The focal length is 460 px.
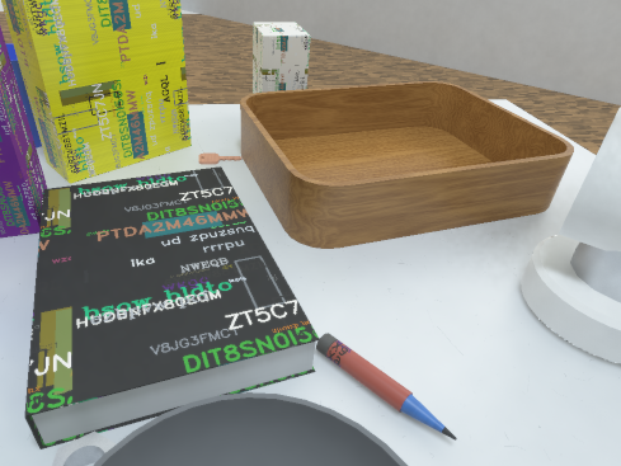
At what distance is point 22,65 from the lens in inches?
17.25

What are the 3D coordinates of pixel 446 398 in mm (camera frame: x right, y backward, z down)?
(85, -296, 104)

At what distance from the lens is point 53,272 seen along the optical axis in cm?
31.3

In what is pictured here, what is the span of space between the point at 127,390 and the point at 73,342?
0.05 meters

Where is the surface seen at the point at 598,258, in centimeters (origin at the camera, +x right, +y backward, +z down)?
(20.0, -33.6, 1.8)

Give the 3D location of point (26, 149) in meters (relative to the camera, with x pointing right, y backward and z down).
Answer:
(-0.250, -0.391, -0.074)

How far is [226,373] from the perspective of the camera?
0.27 m

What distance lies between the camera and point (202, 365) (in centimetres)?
26.1

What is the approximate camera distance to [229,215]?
39.1 cm

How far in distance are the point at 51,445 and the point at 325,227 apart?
254mm

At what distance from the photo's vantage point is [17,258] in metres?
0.37

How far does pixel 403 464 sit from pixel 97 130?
0.43 metres

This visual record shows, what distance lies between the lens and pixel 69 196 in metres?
0.40

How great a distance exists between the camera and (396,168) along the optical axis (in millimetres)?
553

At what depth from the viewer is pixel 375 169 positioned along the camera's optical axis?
1.792 ft
